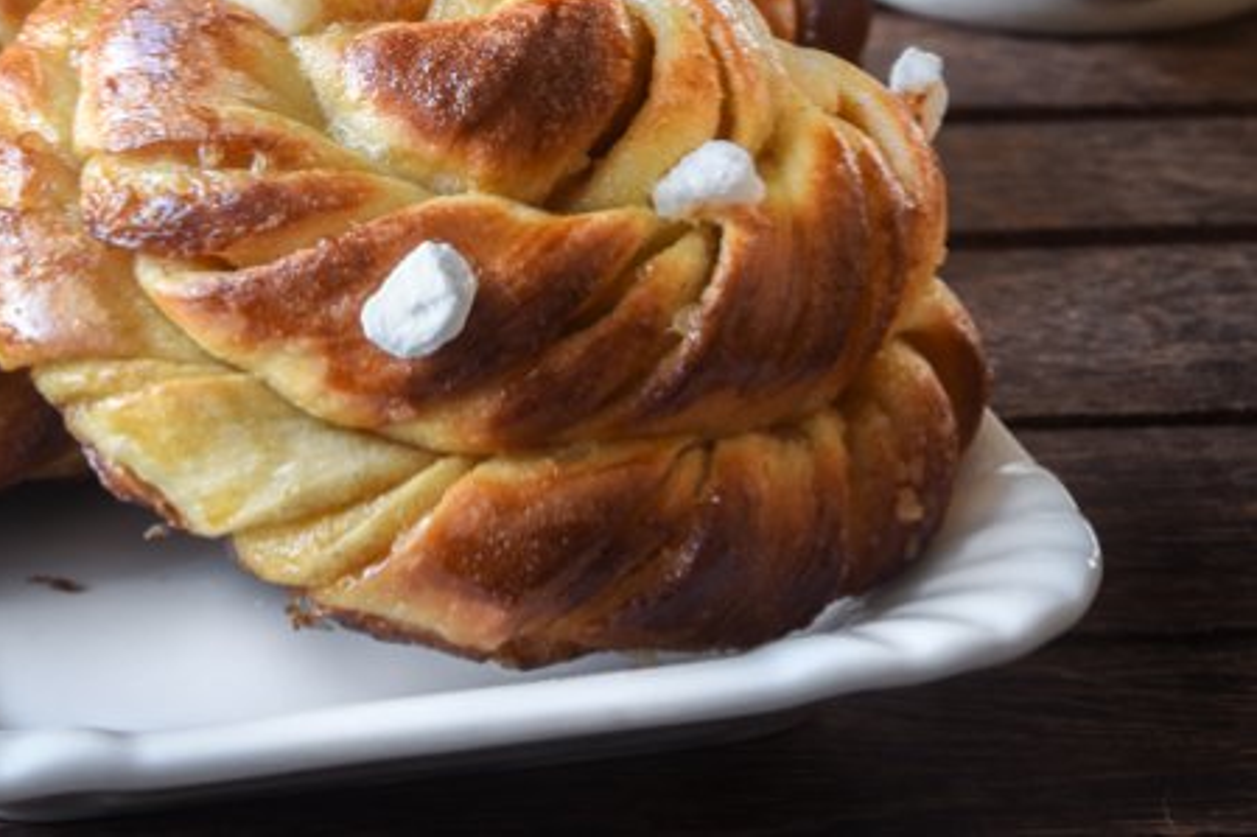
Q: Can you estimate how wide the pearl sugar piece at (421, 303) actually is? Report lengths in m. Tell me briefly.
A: About 0.009 metres, judging by the image.
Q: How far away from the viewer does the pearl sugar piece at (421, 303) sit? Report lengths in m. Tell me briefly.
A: Its depth is about 0.439 metres.
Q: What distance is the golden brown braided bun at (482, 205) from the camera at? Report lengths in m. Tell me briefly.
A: 0.450 metres, roughly.
